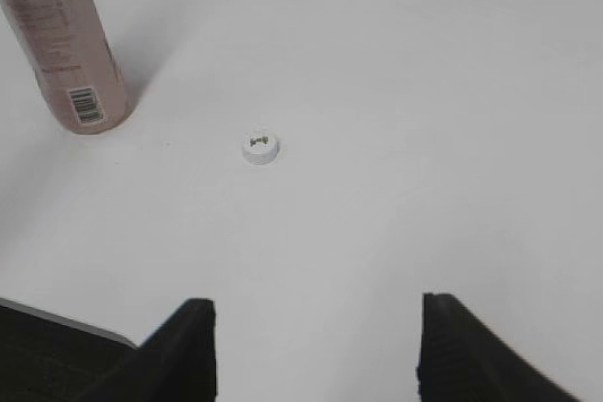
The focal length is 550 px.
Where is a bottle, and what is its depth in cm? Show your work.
Location: (48, 3)
Edge pixels: (28, 57), (100, 23)
Size in pixels = √((100 - 28)² + (57 - 23)²) = 80 px
Actual size ≈ 5.9 cm
Depth = focal length × actual size / size in pixels = 550 × 5.9 / 80 = 40.6 cm
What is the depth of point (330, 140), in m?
0.490
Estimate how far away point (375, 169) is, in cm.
47.2
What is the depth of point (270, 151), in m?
0.469
